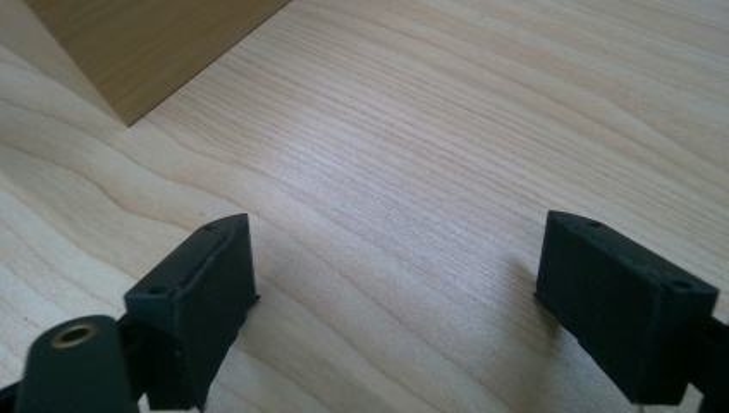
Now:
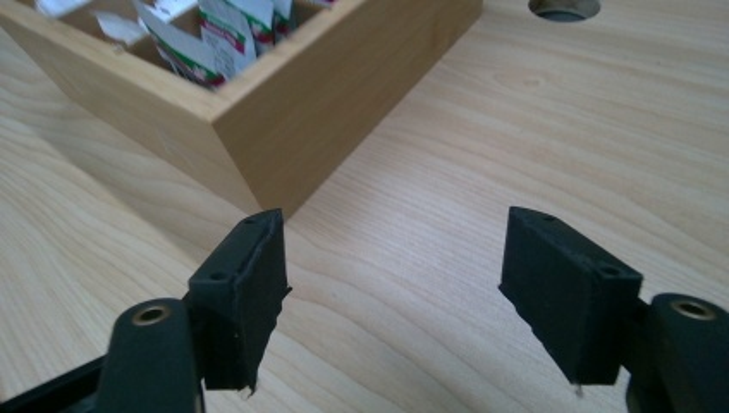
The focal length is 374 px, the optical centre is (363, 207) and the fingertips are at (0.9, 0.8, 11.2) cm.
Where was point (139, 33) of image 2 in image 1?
out of view
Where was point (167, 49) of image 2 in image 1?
out of view
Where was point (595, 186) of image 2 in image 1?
[570, 85]
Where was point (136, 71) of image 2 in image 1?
out of view
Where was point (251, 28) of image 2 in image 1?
out of view
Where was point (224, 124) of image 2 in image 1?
out of view
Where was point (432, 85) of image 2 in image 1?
out of view
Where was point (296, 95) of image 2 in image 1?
out of view
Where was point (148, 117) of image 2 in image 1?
out of view
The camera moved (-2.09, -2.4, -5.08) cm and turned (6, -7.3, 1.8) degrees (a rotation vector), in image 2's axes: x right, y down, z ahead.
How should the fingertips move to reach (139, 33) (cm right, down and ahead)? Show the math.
In image 1: out of view, so can't triangulate
Estimated depth ≈ 17.5 cm
Right of the camera = (x - centre x) × depth / focal length = (139 - 363) × 17.5 / 374 = -10.5 cm
Down from the camera = (y - centre y) × depth / focal length = (33 - 207) × 17.5 / 374 = -8.1 cm
From the fingertips = (right, down, depth) - fingertips = (-10.5, -8.1, 17.5) - (0.9, 0.8, 11.2) = (-11.4, -8.9, 6.3) cm
Would the fingertips close on that exact spot? no
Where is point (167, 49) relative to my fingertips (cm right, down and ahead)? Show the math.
In image 1: out of view, so can't triangulate
Estimated depth ≈ 15.7 cm
Right of the camera = (x - centre x) × depth / focal length = (167 - 363) × 15.7 / 374 = -8.2 cm
Down from the camera = (y - centre y) × depth / focal length = (49 - 207) × 15.7 / 374 = -6.6 cm
From the fingertips = (right, down, depth) - fingertips = (-8.2, -6.6, 15.7) - (0.9, 0.8, 11.2) = (-9.1, -7.4, 4.5) cm
Would the fingertips close on that exact spot? no
